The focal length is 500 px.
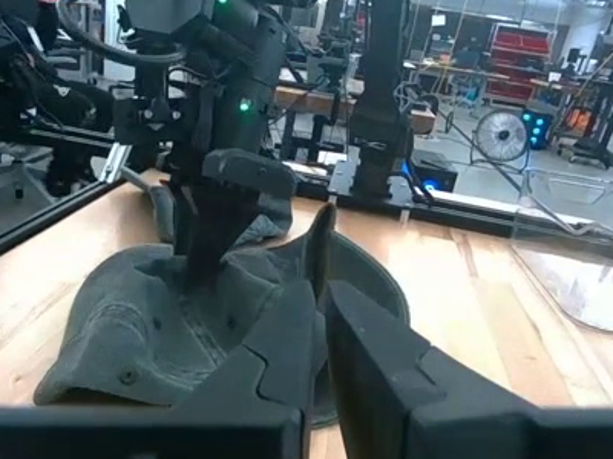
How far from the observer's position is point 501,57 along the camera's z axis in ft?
13.55

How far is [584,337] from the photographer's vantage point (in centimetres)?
54.7

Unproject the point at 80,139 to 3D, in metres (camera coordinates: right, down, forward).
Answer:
(-0.425, -0.168, 0.902)

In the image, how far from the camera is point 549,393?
1.429 feet

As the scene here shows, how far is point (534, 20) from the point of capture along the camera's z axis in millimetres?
4084

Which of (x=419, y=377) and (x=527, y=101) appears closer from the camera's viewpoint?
(x=419, y=377)

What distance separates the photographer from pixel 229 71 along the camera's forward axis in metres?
0.34

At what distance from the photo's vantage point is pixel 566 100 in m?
4.26

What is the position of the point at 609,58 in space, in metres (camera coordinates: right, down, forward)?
(2.446, -1.388, 4.225)

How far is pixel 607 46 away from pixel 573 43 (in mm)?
287

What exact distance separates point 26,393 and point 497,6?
14.715ft

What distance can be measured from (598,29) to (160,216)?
4640 millimetres

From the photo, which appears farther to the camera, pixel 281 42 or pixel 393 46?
pixel 393 46

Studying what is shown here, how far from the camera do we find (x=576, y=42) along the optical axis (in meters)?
4.16

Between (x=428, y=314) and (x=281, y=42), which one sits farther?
(x=428, y=314)

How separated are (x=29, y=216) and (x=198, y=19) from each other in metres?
0.39

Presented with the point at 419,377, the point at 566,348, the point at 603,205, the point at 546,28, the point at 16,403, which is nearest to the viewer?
the point at 419,377

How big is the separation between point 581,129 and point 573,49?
651 millimetres

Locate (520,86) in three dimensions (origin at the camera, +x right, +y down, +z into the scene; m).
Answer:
(1.733, -1.170, 4.202)

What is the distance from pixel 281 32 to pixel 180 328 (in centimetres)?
23.0

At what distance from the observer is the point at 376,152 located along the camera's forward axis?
732 mm

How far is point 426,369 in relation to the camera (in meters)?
0.07

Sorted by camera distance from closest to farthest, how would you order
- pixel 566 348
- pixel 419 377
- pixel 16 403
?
pixel 419 377, pixel 16 403, pixel 566 348
